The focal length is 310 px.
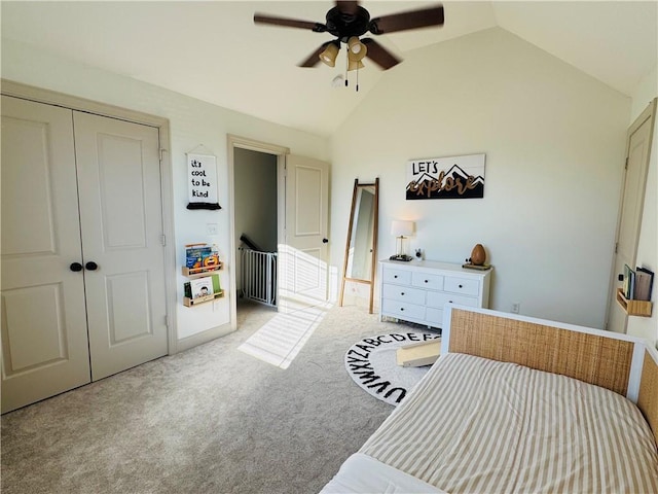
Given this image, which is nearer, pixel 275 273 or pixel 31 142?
pixel 31 142

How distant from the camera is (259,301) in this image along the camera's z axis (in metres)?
4.72

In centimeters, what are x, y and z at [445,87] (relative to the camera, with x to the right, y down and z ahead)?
(137, -186, 369)

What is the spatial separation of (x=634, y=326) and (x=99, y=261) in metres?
3.85

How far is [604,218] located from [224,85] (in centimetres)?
384

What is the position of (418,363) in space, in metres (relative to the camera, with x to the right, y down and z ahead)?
(0.79, 1.03, 2.78)

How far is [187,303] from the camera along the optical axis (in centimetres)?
304

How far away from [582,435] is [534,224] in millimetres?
2580

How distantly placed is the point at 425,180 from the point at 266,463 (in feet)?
10.9

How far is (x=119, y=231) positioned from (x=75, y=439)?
4.89ft

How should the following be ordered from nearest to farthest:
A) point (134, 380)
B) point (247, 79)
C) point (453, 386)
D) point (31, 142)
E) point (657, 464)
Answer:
1. point (657, 464)
2. point (453, 386)
3. point (31, 142)
4. point (134, 380)
5. point (247, 79)

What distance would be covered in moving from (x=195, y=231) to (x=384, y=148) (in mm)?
2596

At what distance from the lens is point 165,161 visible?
9.30 feet

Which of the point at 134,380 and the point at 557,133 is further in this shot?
the point at 557,133

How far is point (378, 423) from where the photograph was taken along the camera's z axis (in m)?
2.10

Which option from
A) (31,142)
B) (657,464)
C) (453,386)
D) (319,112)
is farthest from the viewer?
(319,112)

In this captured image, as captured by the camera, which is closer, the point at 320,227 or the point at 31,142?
the point at 31,142

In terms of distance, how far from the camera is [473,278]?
3.28m

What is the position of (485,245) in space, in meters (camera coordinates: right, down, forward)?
(1.79, -0.02, 3.60)

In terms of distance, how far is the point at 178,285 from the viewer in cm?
305

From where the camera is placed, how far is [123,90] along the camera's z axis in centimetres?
253

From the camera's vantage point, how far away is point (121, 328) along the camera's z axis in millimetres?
2691

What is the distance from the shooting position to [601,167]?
296cm
